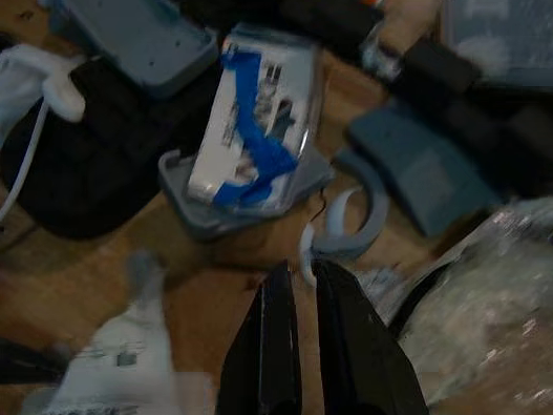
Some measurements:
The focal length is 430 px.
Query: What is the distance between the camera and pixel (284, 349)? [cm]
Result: 7.6 centimeters
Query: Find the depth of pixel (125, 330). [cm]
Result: 17.4 centimeters
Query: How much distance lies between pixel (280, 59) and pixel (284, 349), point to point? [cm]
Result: 19.0 centimeters
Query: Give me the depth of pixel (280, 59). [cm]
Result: 23.4 centimeters
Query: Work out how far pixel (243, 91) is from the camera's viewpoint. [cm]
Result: 22.7 centimeters
